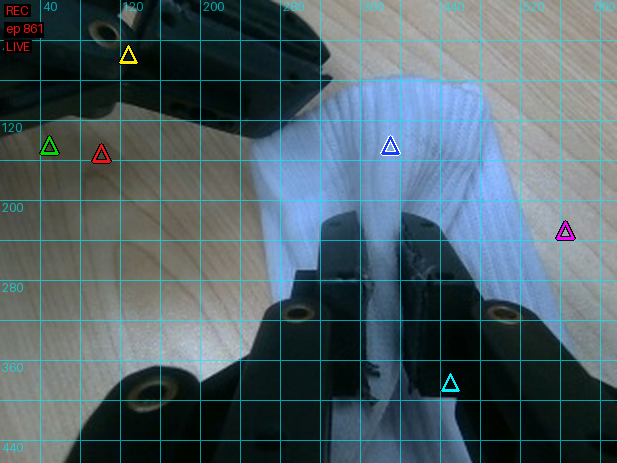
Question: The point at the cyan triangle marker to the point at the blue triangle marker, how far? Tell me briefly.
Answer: roughly 5.1 centimeters

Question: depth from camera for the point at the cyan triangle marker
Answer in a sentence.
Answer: It's roughly 6.9 centimeters from the lens.

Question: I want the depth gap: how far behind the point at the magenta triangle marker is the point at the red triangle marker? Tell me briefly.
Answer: by 3.1 centimeters

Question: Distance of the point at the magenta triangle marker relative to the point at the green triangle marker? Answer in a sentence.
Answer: I get 16.5 centimeters.

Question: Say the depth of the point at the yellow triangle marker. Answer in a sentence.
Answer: It's roughly 7.1 centimeters from the lens.

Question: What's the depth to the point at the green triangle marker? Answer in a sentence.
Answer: It's about 14.7 centimeters away.

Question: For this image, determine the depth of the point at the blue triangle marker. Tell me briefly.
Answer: 9.3 centimeters.

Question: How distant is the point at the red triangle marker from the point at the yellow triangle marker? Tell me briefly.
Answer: 8.2 centimeters or so.

